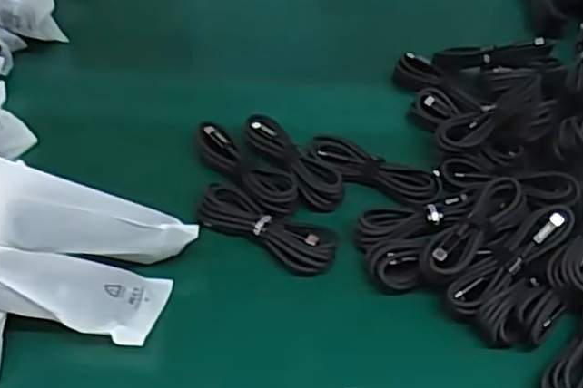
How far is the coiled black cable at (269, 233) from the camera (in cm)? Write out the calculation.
Endpoints: (199, 201), (332, 261)
True size ~ 10.8 cm
Apparent size = sqrt((332 - 199)**2 + (261 - 201)**2) = 146 px
Focal length ~ 640 px
Depth = focal length * true size / apparent size = 640 * 10.8 / 146 = 47.3 cm
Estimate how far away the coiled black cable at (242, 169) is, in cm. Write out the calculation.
Endpoints: (196, 129), (296, 207)
True size ~ 9.9 cm
Apparent size = sqrt((296 - 196)**2 + (207 - 129)**2) = 127 px
Depth = focal length * true size / apparent size = 640 * 9.9 / 127 = 49.9 cm
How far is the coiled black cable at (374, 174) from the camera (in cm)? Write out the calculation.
Endpoints: (308, 146), (438, 195)
True size ~ 11.1 cm
Apparent size = sqrt((438 - 308)**2 + (195 - 146)**2) = 139 px
Depth = focal length * true size / apparent size = 640 * 11.1 / 139 = 51.1 cm
